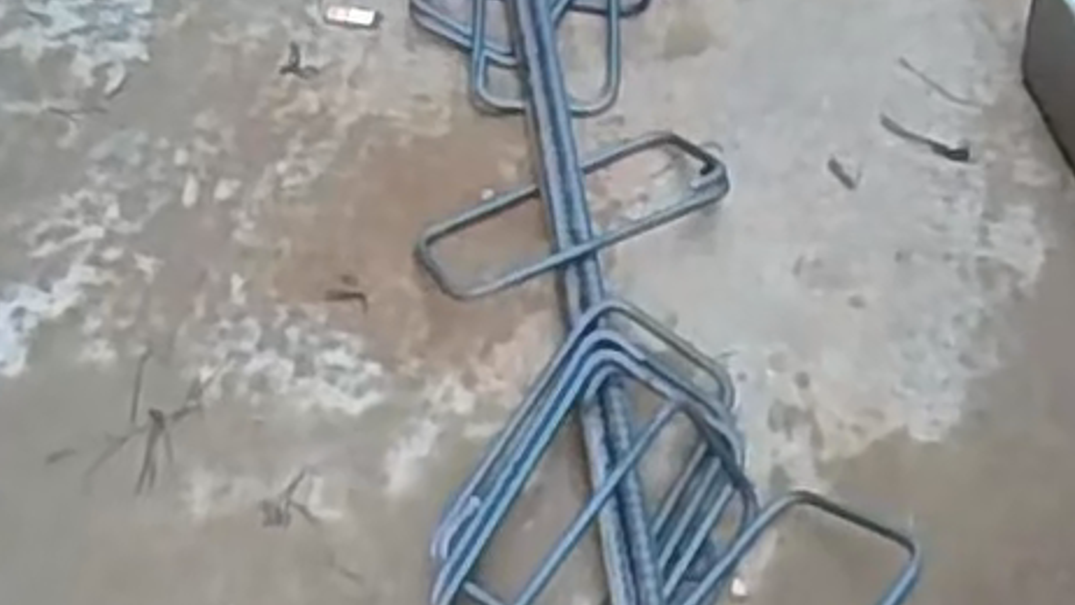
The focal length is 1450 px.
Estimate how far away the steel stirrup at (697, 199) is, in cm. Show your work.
Opposite edges: (423, 273), (718, 157)
True size ~ 15.0 cm
Apparent size = sqrt((718 - 423)**2 + (273 - 157)**2) = 317 px
Distance = focal length * true size / apparent size = 1450 * 15.0 / 317 = 68.6 cm
